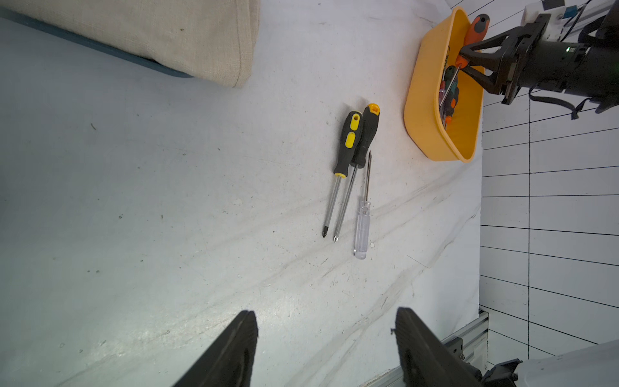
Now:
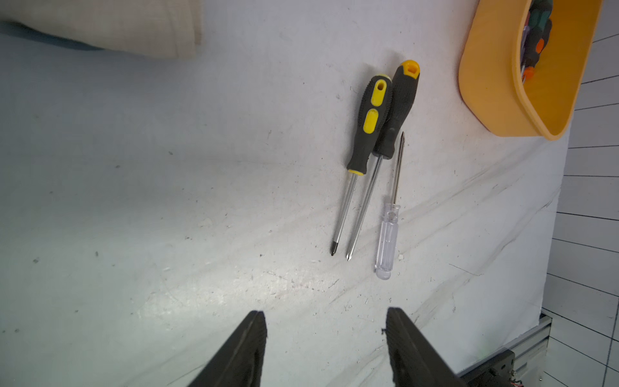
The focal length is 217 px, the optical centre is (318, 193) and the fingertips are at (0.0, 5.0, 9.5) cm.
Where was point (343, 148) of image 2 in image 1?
[330, 158]
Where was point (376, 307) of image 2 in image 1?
[355, 284]
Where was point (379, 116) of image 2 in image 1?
[355, 137]
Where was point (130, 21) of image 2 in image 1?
[218, 64]
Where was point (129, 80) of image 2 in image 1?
[199, 98]
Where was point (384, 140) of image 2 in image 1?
[358, 154]
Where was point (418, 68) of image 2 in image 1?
[379, 108]
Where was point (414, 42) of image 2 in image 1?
[374, 92]
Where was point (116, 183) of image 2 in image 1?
[181, 166]
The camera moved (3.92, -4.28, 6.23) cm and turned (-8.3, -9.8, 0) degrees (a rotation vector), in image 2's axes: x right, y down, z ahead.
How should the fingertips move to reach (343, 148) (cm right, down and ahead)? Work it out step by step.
In image 1: (330, 158)
Lens distortion: small
With the camera's turn undone = (330, 158) rotated by (8.3, 9.8, 0) degrees = (369, 123)
Parallax in x = 369 - 343 = 26 px
Pixels from centre = 369 - 318 = 51 px
Depth = (focal length × move right - pixels from centre × move ahead) / parallax = (217 × 3.92 - 51 × 6.23) / 26 = (850.64 - 317.73) / 26 = 532.91 / 26 = 20.5 cm
Right of the camera ≈ 2.4 cm
Down from the camera ≈ -4.0 cm
From the fingertips = (right, down, depth) - fingertips = (2.4, -4.0, 20.5) - (0.0, 5.0, 9.5) = (2.4, -9.0, 11.0) cm
Between the fingers? no
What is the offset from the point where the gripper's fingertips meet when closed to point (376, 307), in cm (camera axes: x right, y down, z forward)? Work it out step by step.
In image 1: (355, 284)
Lens distortion: small
With the camera's turn undone = (355, 284) rotated by (8.3, 9.8, 0) degrees = (392, 252)
Parallax in y = 252 - 307 = -55 px
Pixels from centre = 252 - 193 = 59 px
Depth = (focal length × move down - pixels from centre × move ahead) / parallax = (217 × (-4.28) - 59 × 6.23) / (-55) = (-928.76 - 367.57) / (-55) = -1296.33 / (-55) = 23.6 cm
Right of the camera ≈ 6.3 cm
Down from the camera ≈ 11.5 cm
From the fingertips = (right, down, depth) - fingertips = (6.3, 11.5, 23.6) - (0.0, 5.0, 9.5) = (6.3, 6.5, 14.1) cm
Between the fingers? no
